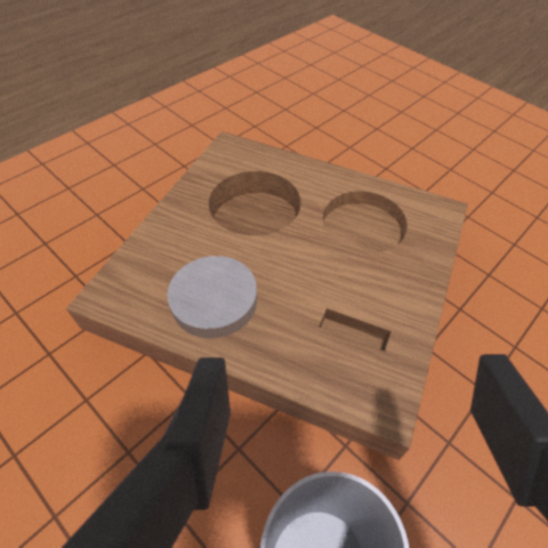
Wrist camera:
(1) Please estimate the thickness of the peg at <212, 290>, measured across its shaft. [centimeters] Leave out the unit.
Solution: 3.9
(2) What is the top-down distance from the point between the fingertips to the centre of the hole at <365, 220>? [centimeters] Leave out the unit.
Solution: 12.5
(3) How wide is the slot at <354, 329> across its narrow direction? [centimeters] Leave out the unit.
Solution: 1.1
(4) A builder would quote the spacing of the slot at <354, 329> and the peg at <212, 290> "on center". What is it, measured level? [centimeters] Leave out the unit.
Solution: 6.6
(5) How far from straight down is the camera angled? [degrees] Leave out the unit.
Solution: 37
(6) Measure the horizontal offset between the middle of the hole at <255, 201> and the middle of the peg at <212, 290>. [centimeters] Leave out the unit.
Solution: 6.8
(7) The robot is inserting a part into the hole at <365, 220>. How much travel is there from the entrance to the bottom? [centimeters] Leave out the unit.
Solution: 1.0
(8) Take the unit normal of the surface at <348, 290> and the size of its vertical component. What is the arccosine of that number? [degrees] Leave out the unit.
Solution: 0
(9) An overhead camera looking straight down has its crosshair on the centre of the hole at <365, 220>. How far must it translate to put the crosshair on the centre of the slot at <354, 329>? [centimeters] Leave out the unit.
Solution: 6.9
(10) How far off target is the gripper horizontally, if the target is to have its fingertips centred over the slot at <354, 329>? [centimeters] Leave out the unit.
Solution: 5.7
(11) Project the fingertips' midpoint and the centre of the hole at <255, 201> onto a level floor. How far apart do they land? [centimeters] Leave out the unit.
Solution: 13.9
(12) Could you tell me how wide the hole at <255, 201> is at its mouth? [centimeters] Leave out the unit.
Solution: 5.1
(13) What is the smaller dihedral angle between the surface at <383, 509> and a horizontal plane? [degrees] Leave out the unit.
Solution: 89
